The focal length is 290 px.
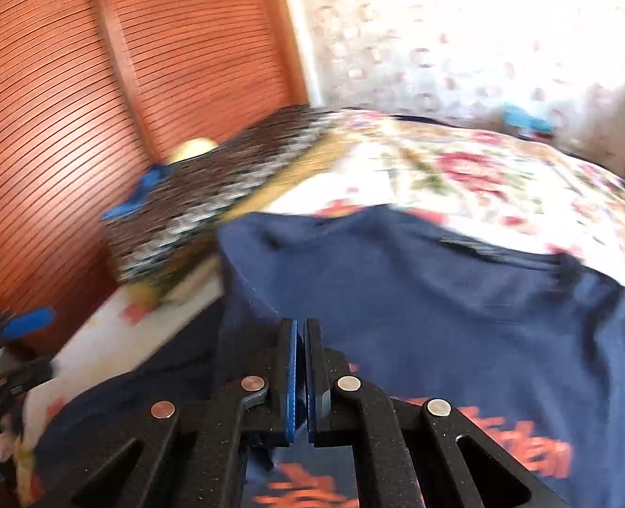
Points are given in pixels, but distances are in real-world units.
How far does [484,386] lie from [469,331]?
0.046m

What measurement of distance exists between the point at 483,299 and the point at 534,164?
0.950 metres

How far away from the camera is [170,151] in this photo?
2.341 ft

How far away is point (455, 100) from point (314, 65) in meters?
0.968

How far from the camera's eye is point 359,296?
233mm

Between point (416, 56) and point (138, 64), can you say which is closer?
point (138, 64)

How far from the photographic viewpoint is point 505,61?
1081 millimetres

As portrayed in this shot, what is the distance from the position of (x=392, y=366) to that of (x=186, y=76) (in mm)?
879

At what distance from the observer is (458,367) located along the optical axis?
0.559ft

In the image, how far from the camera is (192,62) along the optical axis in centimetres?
67.0

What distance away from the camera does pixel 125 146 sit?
0.611 meters

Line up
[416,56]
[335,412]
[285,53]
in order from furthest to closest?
[416,56], [285,53], [335,412]

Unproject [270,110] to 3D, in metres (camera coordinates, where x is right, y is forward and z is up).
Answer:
(-0.157, 1.014, 0.553)

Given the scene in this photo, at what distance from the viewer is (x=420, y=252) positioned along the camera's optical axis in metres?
0.257

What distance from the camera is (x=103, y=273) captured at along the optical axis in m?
0.635

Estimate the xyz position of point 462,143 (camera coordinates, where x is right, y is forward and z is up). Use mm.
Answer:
(582, 952, 421)

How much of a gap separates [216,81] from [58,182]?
565 mm

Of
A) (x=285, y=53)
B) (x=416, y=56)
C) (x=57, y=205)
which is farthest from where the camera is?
(x=416, y=56)

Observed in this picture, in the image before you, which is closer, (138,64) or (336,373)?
(336,373)

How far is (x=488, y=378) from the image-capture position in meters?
0.159

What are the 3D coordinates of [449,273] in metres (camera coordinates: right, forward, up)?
(0.121, 0.235, -0.017)

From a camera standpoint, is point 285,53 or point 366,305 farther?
point 285,53

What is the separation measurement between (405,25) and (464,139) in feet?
2.997
